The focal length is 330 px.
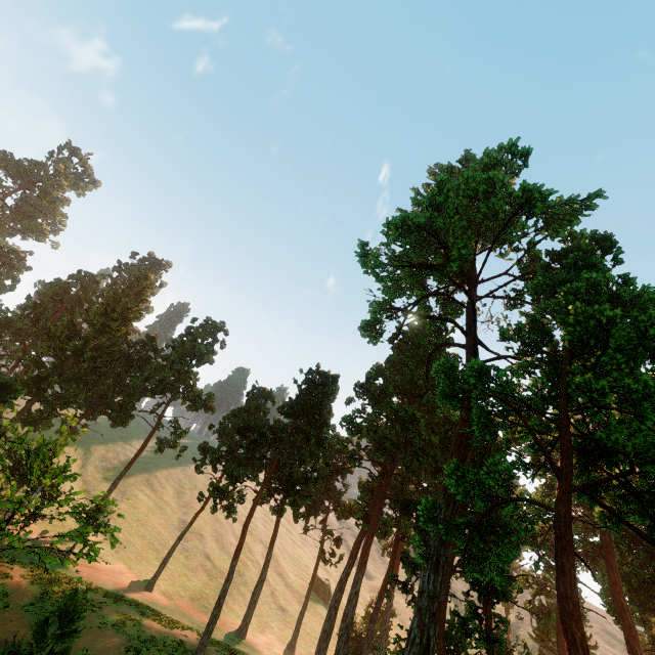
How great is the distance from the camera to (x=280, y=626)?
4062 cm

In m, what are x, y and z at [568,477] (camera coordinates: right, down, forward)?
(9.39, 5.84, 12.76)

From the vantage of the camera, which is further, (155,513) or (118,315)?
(155,513)

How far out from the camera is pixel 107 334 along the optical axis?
4419cm

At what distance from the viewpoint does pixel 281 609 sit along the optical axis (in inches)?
1750

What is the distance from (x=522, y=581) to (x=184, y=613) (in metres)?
37.0

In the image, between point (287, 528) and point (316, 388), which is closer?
point (316, 388)

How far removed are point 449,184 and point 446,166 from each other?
35.5 ft

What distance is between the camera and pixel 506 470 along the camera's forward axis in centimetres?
1301

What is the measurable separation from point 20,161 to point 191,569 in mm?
78374

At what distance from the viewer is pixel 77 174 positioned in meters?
70.3

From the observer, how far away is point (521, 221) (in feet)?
95.7

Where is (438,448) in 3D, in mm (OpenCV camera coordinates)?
(9955, 10872, 29359)

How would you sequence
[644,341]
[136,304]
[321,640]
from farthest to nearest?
[136,304] > [321,640] > [644,341]

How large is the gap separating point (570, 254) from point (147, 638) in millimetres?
36415

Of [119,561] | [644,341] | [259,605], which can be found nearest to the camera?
[644,341]

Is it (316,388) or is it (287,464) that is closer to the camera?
(287,464)

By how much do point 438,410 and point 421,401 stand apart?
6.33ft

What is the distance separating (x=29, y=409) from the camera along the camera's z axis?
40.9 metres

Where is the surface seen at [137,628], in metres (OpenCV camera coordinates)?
(-13.19, 20.94, 22.75)

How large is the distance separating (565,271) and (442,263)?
8.83 metres

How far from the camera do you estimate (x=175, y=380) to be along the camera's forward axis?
43594 millimetres

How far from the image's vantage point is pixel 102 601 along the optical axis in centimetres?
2473
